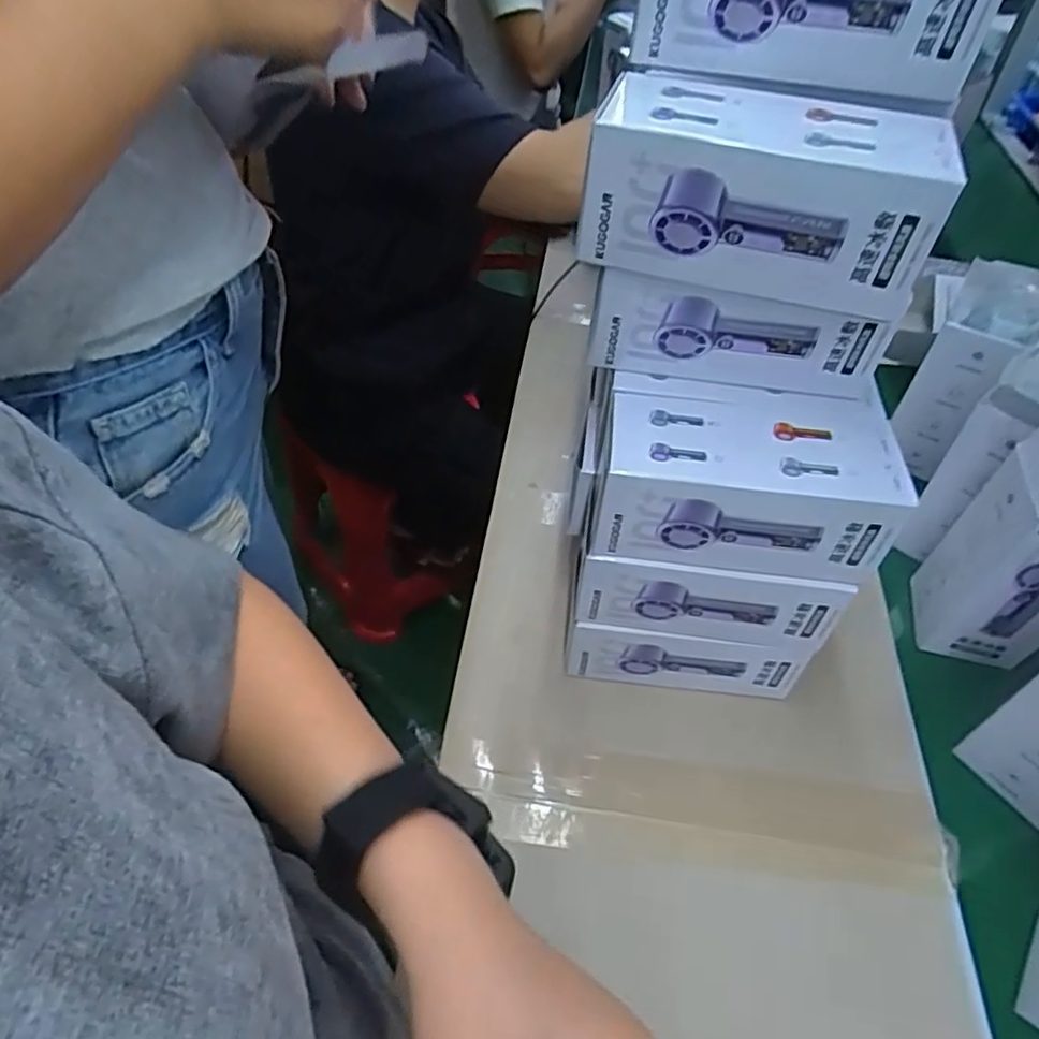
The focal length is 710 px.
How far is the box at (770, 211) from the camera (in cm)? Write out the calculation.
Endpoints: (588, 162), (946, 223)
Actual size ≈ 18.3 cm
Size in pixels = sqrt((946 - 588)^2 + (223 - 162)^2) = 363 px
Distance = focal length * actual size / size in pixels = 710 * 18.3 / 363 = 35.8 cm
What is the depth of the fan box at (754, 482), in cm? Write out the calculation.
Endpoints: (598, 465), (917, 496)
Actual size ≈ 19.0 cm
Size in pixels = sqrt((917 - 598)^2 + (496 - 465)^2) = 321 px
Distance = focal length * actual size / size in pixels = 710 * 19.0 / 321 = 42.0 cm
